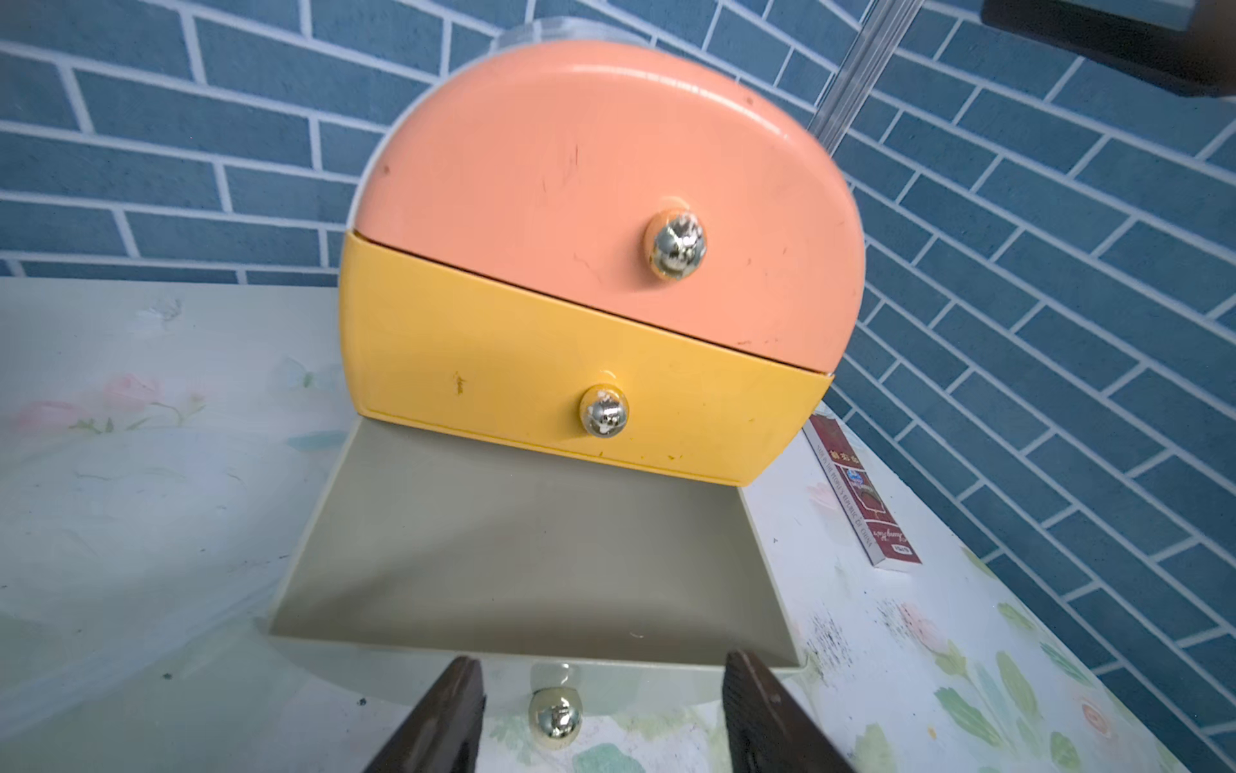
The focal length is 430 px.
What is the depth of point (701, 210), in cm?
13.5
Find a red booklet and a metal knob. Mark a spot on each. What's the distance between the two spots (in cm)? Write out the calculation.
Red booklet: pixel (877, 529), depth: about 42.8 cm
Metal knob: pixel (676, 239), depth: about 13.3 cm
Offset in the image plane: about 29.4 cm
Depth offset = 42.8 - 13.3 = 29.5 cm
Distance = sqrt(offset in the image plane^2 + depth offset^2) = sqrt(29.4^2 + 29.5^2) = 41.6 cm
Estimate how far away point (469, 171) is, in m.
0.125
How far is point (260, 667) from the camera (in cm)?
20.5
